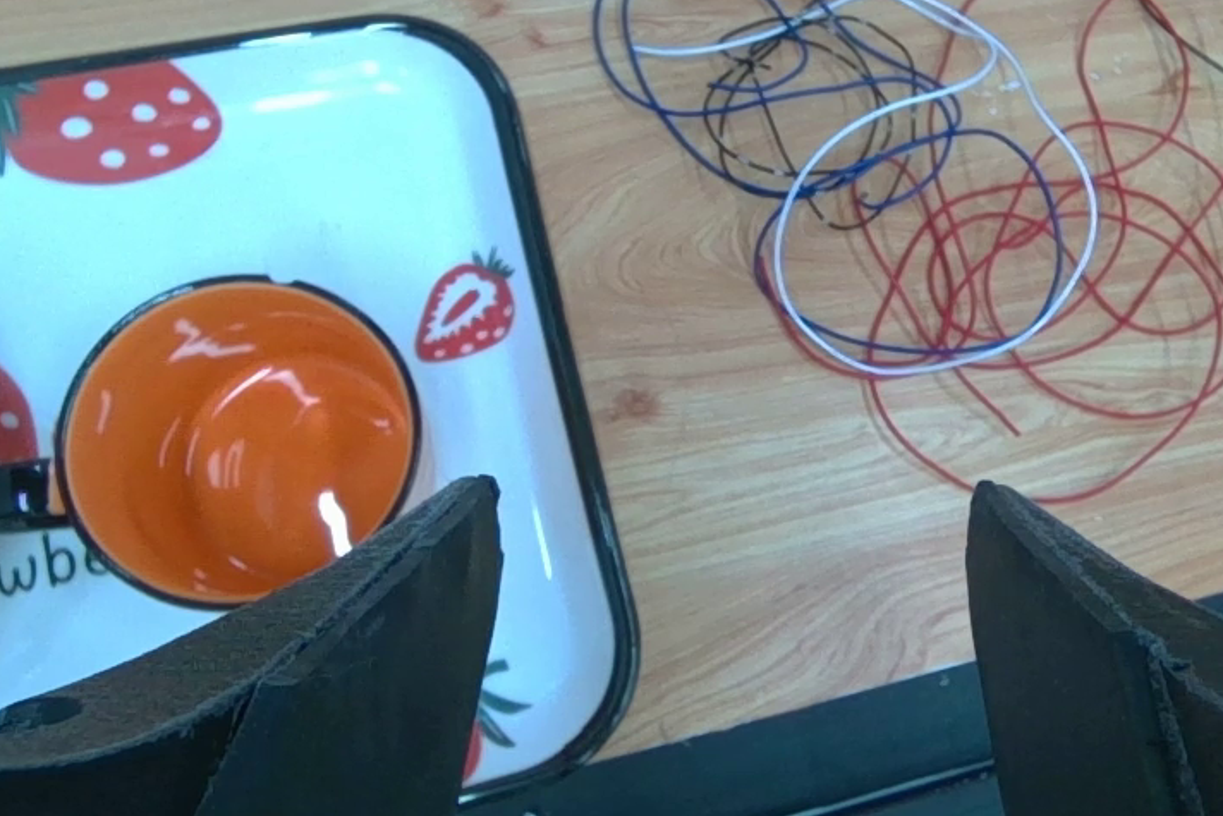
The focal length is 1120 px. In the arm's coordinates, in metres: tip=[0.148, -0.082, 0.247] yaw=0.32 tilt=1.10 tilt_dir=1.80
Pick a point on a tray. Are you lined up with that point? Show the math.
Tray: at (322, 131)
Going straight down, the gripper lands at: (619, 574)
Offset right in the image ≈ -0.108 m
Offset up in the image ≈ 0.151 m
Image right, in the arm's axes = (cos(yaw), sin(yaw)) = (cos(0.32), sin(0.32)) = (0.949, 0.315)
Image up, in the arm's axes = (-sin(yaw), cos(yaw)) = (-0.315, 0.949)
Move = offset right · image right + offset up · image up = -0.108 · (0.949, 0.315) + 0.151 · (-0.315, 0.949) = (-0.150, 0.109) m
New position = tip + move = (0.148, -0.082) + (-0.150, 0.109) = (-0.002, 0.027) m
Length of the move = √((-0.150)² + 0.109²) = 0.185 m
Lined up (within 0.02 m)? 0.185 ≥ 0.02, so no
